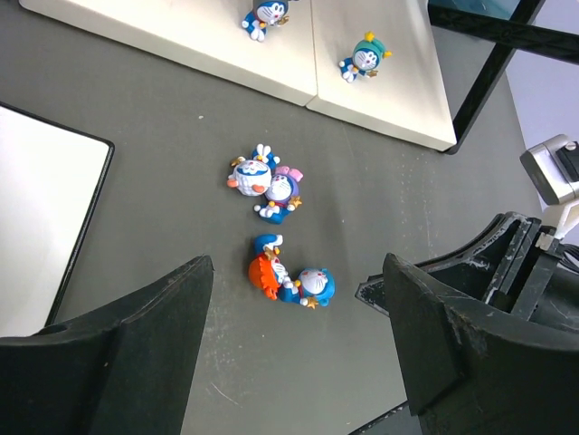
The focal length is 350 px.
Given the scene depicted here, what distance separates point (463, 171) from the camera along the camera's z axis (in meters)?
0.54

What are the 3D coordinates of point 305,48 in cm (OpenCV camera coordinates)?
(1.1, -16.5, 34.3)

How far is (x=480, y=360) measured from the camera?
6.9 centimetres

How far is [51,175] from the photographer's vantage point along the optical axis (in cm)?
20.4

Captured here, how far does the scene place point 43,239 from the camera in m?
0.20

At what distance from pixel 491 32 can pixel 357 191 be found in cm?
28.8

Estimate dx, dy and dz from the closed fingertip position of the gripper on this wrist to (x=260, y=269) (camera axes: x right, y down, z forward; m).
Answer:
(-0.026, 0.019, 0.116)

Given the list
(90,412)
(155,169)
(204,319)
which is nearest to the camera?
(90,412)

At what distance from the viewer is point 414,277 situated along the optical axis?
0.372 ft

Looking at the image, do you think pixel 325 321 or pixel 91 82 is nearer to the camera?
pixel 91 82

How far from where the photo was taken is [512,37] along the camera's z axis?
1.408 ft

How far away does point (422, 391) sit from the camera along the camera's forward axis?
0.10m

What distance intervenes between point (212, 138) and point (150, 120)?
0.162ft

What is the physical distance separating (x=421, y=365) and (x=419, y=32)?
19.97 inches

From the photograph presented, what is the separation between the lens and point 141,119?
0.853ft

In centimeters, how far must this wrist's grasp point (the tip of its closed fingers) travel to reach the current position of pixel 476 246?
14.4

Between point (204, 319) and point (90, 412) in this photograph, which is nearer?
point (90, 412)

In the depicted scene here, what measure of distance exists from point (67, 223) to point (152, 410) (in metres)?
0.16

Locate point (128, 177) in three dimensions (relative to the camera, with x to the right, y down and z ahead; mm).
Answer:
(-116, -29, 246)

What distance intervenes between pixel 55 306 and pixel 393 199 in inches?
13.60

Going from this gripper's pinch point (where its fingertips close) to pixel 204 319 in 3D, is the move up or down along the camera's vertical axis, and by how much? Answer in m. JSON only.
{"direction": "down", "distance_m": 0.020}

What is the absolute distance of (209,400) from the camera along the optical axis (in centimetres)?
24.9

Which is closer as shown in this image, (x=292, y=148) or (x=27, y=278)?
(x=27, y=278)

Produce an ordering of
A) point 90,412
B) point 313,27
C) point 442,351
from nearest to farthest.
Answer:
1. point 90,412
2. point 442,351
3. point 313,27

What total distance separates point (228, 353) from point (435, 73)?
44.5 cm

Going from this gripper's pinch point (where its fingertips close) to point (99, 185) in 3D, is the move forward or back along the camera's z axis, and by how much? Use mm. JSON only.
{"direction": "forward", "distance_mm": 66}

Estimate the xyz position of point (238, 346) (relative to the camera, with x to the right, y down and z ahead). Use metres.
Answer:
(-0.043, 0.098, 0.270)
